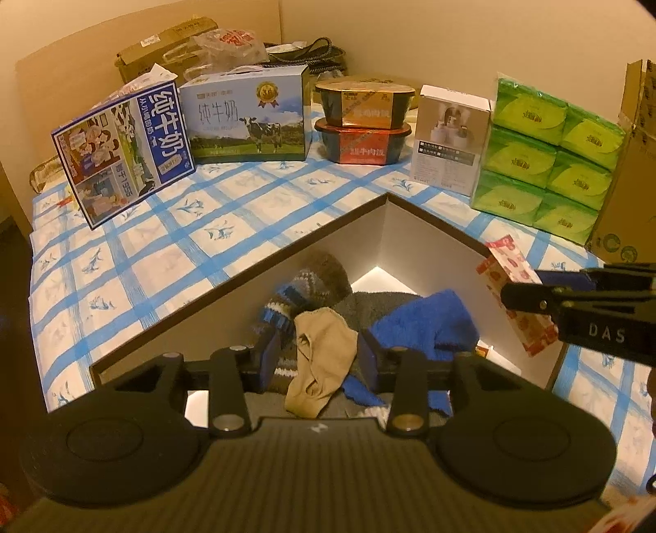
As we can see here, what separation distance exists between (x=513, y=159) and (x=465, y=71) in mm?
705

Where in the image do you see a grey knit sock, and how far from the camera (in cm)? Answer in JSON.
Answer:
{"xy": [316, 275], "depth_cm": 28.3}

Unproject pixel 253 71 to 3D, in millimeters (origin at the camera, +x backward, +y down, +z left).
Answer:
(-555, -403, 140)

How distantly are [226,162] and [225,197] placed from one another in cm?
16.0

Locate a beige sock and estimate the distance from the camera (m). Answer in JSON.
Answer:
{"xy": [322, 361], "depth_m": 0.258}

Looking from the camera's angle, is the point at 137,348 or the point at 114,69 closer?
the point at 137,348

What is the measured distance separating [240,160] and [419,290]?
1.642 feet

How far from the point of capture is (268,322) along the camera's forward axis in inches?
10.59

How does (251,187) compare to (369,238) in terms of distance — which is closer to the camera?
(369,238)

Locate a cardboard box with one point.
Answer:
[632,164]

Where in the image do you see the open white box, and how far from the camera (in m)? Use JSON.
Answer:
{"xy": [386, 230], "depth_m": 0.364}

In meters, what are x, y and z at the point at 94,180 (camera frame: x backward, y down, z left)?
(-0.465, -0.157, 0.438)

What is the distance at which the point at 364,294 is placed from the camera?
311 mm

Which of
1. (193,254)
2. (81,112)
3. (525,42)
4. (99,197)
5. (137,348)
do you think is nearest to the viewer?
(137,348)

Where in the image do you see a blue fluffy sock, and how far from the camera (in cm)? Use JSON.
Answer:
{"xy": [427, 324], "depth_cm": 27.3}

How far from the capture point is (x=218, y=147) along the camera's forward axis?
64.2 cm

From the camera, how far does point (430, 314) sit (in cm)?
28.4

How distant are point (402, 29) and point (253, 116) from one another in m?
0.837

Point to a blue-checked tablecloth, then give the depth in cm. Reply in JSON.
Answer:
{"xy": [164, 246], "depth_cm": 45.6}

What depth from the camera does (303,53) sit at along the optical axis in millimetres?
1121

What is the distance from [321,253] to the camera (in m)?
0.292

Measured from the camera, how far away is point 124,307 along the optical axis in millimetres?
363

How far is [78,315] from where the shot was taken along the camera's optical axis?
1.137ft
